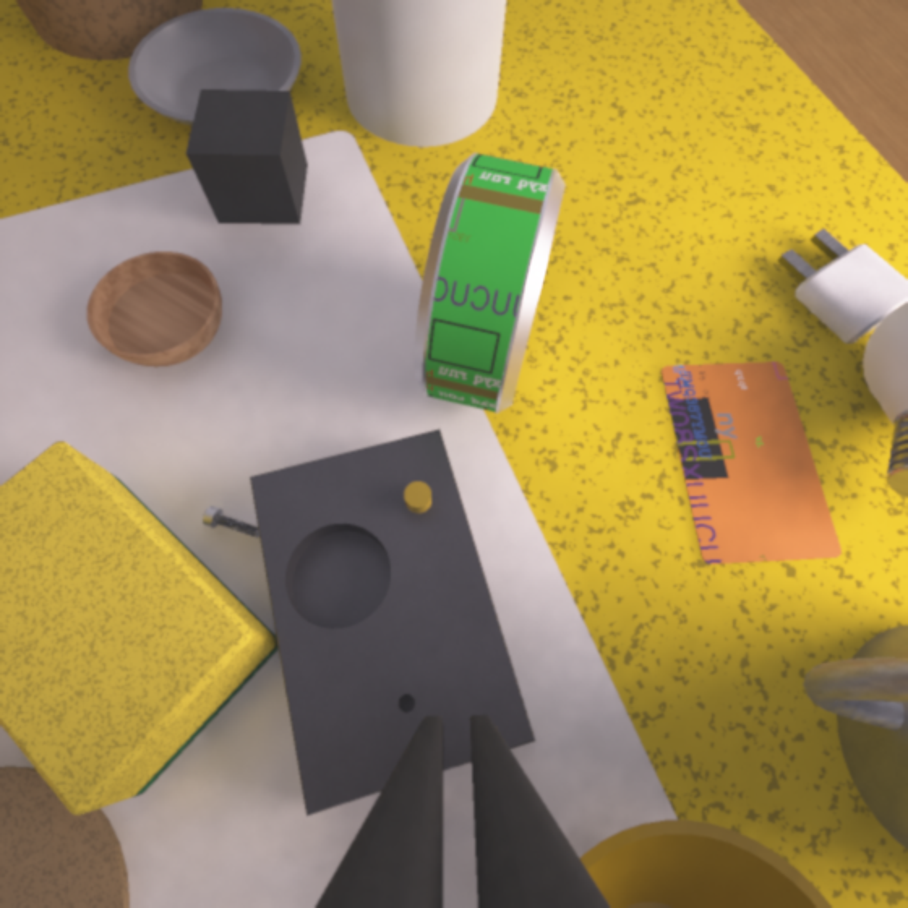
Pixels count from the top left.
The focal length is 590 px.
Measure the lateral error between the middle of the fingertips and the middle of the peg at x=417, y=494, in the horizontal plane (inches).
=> About 2.7 inches
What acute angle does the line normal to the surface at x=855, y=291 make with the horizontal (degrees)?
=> About 90°
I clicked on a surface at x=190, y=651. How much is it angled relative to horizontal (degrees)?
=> About 0°
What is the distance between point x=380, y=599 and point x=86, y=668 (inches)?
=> About 3.4 inches
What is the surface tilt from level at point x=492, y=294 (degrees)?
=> About 39°
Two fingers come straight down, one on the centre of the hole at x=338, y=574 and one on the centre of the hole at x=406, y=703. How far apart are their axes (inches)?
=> About 1.8 inches
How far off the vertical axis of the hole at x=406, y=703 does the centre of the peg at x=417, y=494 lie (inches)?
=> About 2.5 inches
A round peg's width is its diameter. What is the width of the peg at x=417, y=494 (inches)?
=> About 0.4 inches
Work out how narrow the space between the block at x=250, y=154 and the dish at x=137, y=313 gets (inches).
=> About 1.2 inches
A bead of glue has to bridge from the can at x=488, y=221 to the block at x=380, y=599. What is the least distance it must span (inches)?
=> About 0.4 inches
